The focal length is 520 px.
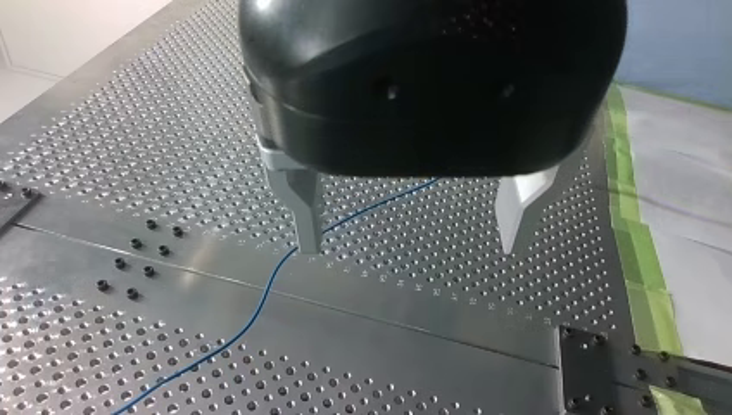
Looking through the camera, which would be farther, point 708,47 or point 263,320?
point 708,47

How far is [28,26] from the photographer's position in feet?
5.740

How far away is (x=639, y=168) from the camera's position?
80.6cm

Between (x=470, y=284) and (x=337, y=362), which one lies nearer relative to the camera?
(x=337, y=362)

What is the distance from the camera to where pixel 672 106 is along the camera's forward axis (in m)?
0.987

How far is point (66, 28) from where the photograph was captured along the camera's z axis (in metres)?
1.722

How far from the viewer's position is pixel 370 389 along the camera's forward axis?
18.37 inches

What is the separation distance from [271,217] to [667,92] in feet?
2.896

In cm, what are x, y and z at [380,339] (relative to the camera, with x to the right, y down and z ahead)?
(0.8, 11.2, 50.7)

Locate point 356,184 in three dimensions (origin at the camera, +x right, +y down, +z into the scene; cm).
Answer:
(-2.0, -5.1, 67.5)

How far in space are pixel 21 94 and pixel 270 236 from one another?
170.4 centimetres

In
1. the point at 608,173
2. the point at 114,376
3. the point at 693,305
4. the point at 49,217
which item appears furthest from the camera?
the point at 608,173

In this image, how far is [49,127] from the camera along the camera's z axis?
0.666 meters

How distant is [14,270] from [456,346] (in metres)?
0.431

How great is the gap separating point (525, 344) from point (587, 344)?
2.58 inches

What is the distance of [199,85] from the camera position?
0.791 meters

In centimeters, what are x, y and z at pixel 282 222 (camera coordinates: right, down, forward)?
(-10.4, -0.2, 60.5)

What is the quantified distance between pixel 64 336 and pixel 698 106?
1.095m

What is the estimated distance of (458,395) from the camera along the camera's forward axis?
477mm

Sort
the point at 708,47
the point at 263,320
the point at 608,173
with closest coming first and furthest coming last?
the point at 263,320 → the point at 608,173 → the point at 708,47

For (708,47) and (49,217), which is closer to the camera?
(49,217)

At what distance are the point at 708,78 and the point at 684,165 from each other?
38.6 centimetres

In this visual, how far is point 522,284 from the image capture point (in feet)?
1.931
